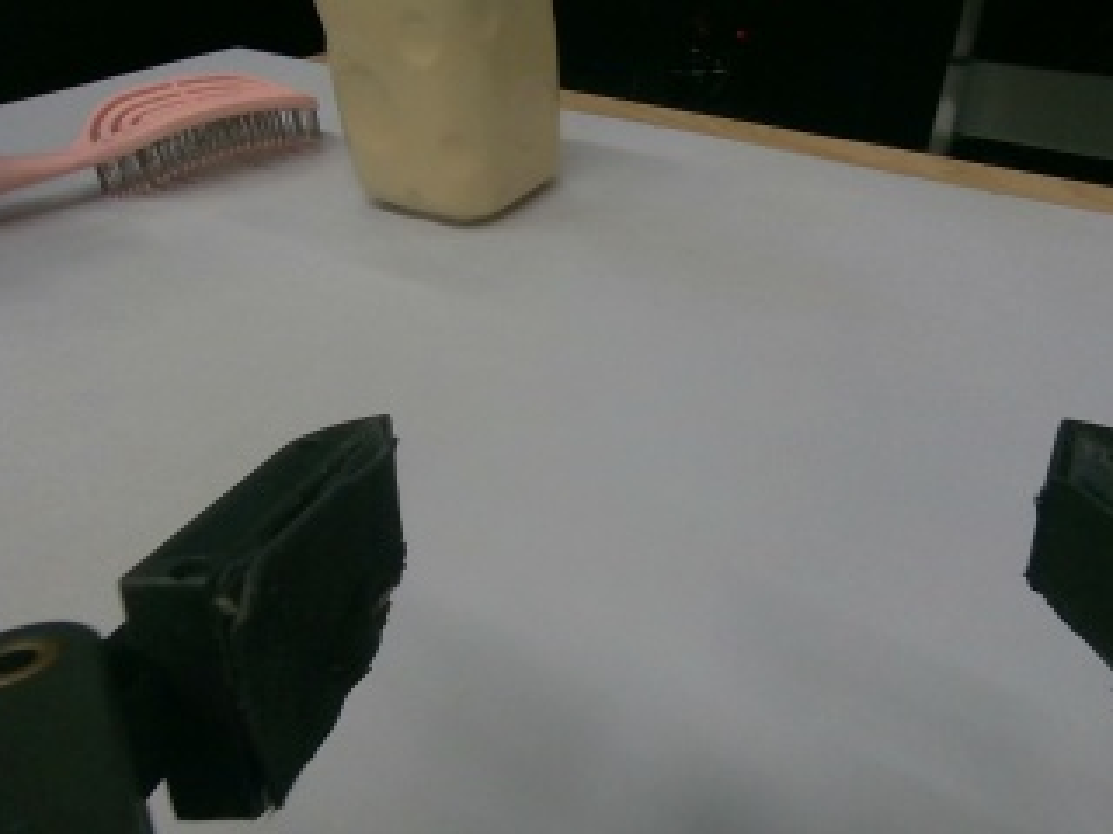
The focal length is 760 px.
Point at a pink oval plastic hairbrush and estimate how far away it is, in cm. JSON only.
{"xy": [182, 123], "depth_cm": 37.9}
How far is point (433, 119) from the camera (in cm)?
31.8
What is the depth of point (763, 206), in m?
0.37
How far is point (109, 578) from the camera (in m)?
0.19
